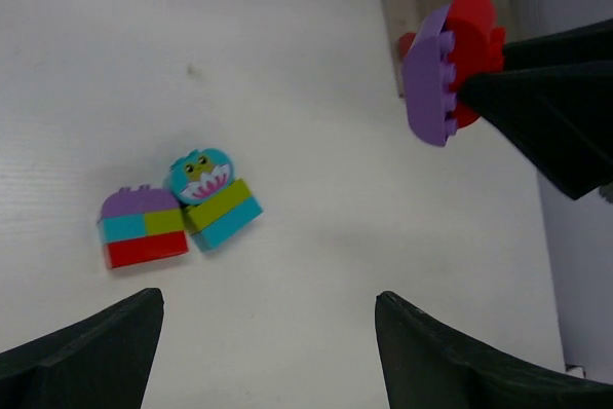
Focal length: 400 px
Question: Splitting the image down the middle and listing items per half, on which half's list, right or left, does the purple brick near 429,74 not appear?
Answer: left

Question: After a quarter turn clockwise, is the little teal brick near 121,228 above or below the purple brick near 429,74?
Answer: above

